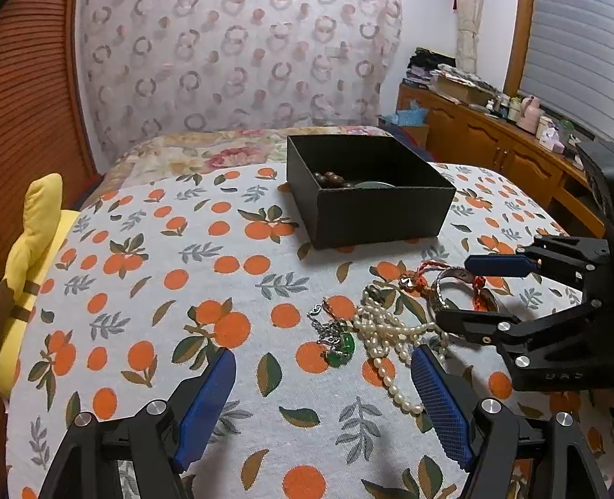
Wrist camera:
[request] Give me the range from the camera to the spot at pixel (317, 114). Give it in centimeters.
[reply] About 200.5 centimeters from the camera.
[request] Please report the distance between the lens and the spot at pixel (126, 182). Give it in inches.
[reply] That's 32.8 inches.
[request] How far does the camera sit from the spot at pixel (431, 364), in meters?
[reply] Somewhere near 0.094 meters.
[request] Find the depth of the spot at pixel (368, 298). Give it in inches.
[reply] Its depth is about 7.4 inches.
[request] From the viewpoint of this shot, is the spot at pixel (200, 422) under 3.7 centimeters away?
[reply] No
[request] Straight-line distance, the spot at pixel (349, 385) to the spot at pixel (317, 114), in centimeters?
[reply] About 217.6 centimeters, straight-line.
